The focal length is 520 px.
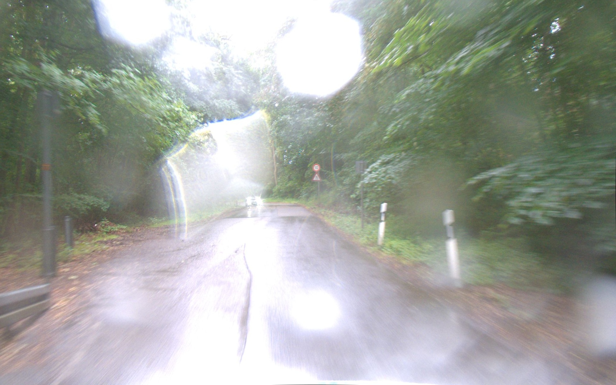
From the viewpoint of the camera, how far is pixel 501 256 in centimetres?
1074

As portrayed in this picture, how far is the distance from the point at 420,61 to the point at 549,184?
550cm

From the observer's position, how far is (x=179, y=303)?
712 centimetres

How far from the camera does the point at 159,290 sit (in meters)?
7.98

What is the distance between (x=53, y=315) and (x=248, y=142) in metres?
66.8

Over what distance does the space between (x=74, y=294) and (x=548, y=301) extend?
6.87 metres

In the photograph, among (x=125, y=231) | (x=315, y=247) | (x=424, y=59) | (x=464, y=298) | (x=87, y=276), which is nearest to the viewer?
(x=464, y=298)

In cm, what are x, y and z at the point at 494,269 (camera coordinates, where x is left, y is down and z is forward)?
(-345, 144, 984)

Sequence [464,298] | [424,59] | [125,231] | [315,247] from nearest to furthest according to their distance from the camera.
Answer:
[464,298] → [424,59] → [315,247] → [125,231]

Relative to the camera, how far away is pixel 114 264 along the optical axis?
11143 mm

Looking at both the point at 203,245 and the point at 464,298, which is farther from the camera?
the point at 203,245

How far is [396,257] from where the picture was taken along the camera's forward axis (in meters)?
11.8

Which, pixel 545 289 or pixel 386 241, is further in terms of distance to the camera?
pixel 386 241

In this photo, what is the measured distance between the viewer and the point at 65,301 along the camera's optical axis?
7350 millimetres

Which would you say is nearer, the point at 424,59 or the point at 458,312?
the point at 458,312

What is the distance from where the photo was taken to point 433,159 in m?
18.2

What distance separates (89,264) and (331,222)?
15.3 metres

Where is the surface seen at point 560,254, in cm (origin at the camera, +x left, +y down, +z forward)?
(-521, 130, 1092)

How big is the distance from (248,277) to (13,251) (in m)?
9.54

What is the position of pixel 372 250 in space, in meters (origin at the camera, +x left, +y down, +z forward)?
(-1.54, 1.49, 13.39)

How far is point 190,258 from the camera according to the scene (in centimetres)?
1195

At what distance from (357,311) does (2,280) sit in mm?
6755

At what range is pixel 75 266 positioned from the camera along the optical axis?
1085cm
